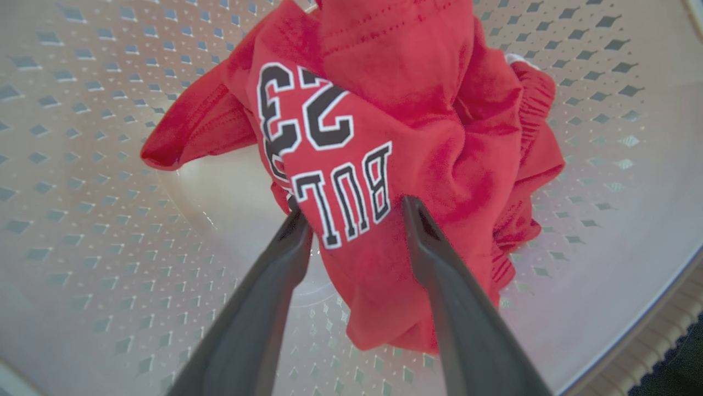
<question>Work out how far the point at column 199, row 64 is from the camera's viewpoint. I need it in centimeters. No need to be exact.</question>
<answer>Around 15 cm.</answer>
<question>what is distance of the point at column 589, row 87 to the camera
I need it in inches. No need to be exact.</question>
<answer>Around 6 in.</answer>
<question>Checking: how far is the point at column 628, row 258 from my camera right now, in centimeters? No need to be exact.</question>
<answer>Around 11 cm.</answer>
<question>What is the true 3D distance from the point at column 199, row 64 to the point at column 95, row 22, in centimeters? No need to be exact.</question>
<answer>Around 6 cm.</answer>
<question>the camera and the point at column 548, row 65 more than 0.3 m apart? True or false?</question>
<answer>False.</answer>
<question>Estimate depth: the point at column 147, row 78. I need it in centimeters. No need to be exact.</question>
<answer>Around 13 cm.</answer>
